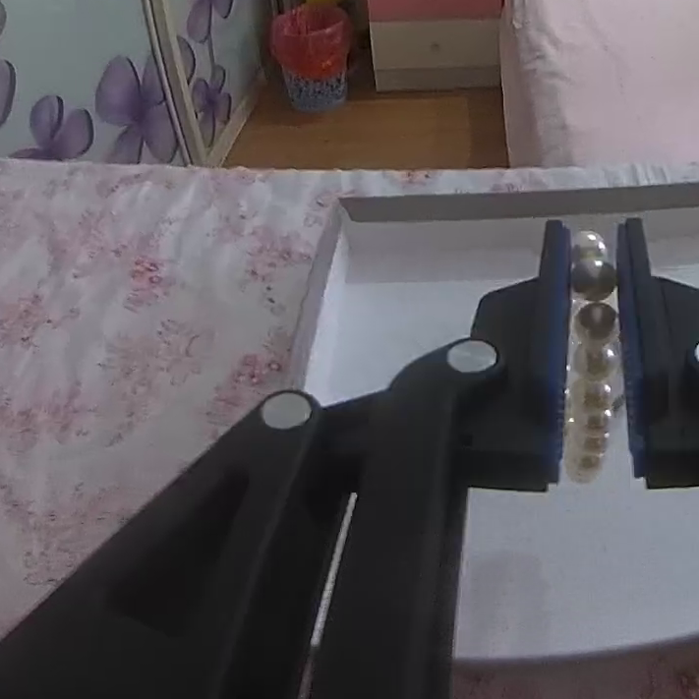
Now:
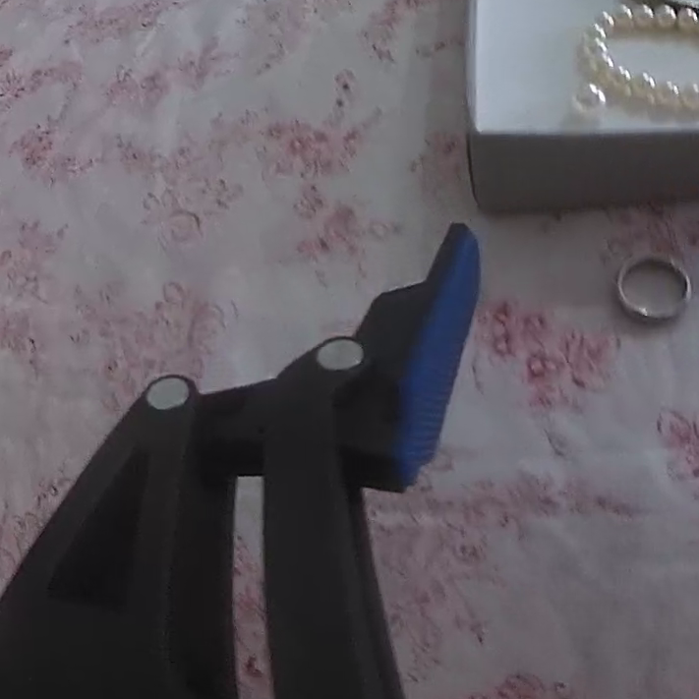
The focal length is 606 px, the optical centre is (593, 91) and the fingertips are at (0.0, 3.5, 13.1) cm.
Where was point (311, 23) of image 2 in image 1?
[161, 386]
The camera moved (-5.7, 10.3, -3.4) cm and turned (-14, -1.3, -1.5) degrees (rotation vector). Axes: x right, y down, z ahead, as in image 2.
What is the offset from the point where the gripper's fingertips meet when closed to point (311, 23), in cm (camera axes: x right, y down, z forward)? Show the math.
Same point in image 1: (161, 386)
Lens distortion: too large to triangulate
Estimated depth ≈ 25.2 cm
Right of the camera ≈ -12.8 cm
Down from the camera ≈ -3.1 cm
Offset = (right, down, depth) - fingertips = (-12.8, -3.1, 25.2) - (0.0, 3.5, 13.1) = (-12.8, -6.6, 12.1) cm
Would closing now pinch that exact spot? no
